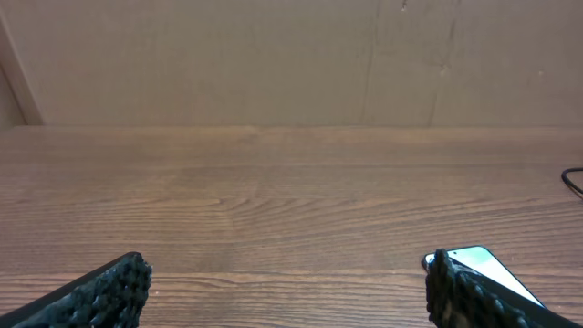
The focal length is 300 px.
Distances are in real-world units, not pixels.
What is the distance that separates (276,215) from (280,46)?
33.6 centimetres

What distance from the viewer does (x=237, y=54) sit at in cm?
56.3

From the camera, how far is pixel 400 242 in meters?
0.340

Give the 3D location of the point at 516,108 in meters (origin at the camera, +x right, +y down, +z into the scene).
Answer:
(0.475, -0.117, 0.618)

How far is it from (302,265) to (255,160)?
0.765ft

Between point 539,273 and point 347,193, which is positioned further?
point 347,193

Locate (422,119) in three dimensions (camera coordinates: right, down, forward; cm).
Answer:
(28.0, -9.5, 62.8)

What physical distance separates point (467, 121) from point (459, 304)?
657 millimetres

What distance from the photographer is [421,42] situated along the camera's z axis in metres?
0.556

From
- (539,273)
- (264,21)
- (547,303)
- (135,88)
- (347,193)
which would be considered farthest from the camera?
(135,88)

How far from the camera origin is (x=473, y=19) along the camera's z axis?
0.538 meters

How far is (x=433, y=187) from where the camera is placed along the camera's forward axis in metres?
0.435

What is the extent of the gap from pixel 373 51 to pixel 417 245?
382 mm

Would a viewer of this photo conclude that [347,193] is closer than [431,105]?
Yes

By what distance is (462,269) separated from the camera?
3.17 inches

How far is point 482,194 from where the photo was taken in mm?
421

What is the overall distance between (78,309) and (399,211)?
37.6 cm

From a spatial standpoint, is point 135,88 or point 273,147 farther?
point 135,88

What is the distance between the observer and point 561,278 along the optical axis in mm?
298

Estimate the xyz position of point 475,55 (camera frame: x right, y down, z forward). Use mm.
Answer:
(357, -210, 567)

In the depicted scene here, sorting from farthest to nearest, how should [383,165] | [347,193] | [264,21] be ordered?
[264,21]
[383,165]
[347,193]

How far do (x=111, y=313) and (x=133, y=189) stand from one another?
0.392m

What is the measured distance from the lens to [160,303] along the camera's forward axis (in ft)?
0.895
